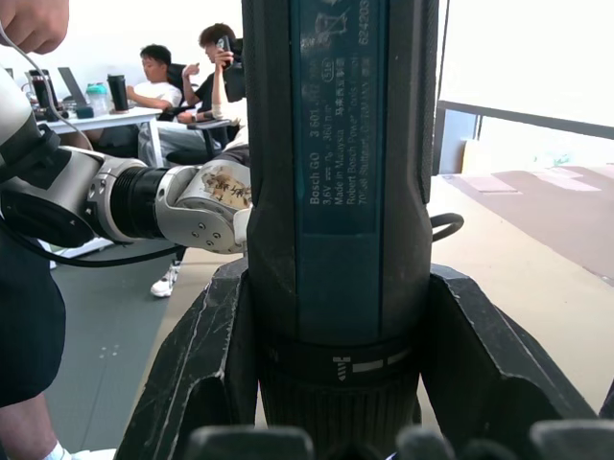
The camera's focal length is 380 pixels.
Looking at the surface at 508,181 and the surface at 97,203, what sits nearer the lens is the surface at 97,203.
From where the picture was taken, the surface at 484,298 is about 7.0 centimeters away.
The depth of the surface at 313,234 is 6.6 centimeters.
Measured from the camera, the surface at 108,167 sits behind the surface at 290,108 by 21.9 centimeters.
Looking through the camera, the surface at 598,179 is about 61.6 centimeters away.
